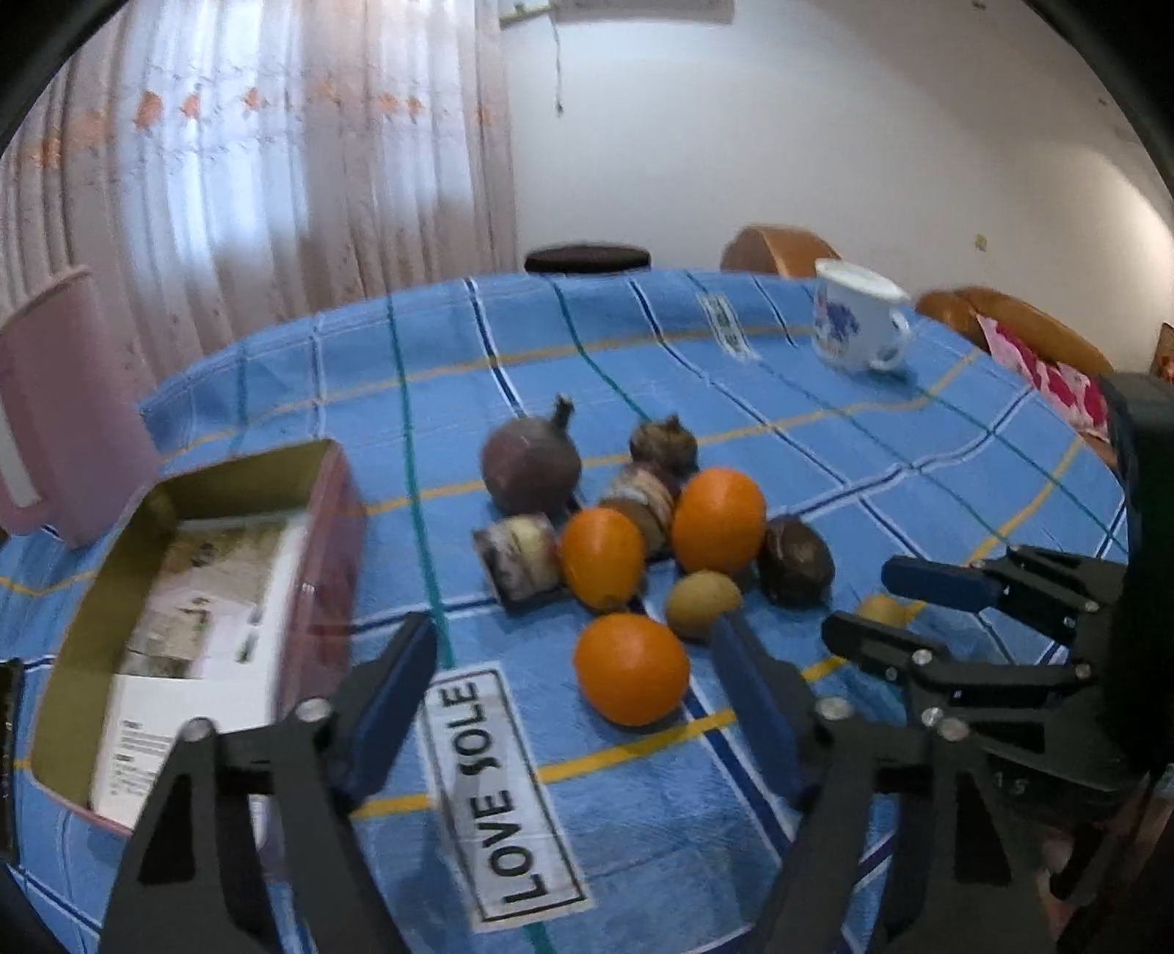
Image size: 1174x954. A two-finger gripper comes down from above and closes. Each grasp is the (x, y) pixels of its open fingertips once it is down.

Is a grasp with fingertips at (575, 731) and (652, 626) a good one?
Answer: Yes

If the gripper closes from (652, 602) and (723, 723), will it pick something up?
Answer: No

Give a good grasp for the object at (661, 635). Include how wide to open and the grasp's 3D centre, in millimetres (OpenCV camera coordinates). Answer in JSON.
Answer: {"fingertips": [[544, 667], [717, 693]], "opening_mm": 61, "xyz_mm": [19, 61, 143]}

